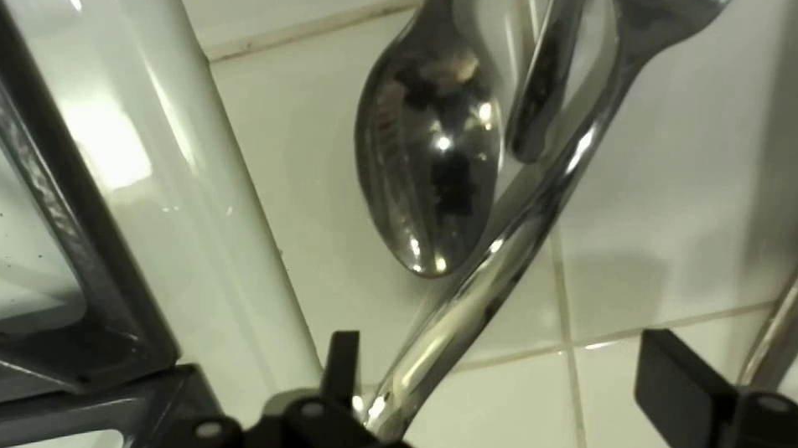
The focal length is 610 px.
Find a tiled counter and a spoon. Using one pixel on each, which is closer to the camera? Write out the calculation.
Tiled counter: pixel (671, 196), depth ≈ 17.3 cm
Spoon: pixel (428, 162), depth ≈ 14.3 cm
Depths: 14.3 < 17.3
Closer to the camera: spoon
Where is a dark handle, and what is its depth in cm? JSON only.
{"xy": [545, 78], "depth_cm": 15.5}
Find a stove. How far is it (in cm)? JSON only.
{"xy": [219, 280], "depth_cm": 19.0}
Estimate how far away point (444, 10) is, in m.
0.141
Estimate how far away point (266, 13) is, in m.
0.149
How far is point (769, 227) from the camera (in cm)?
17.9
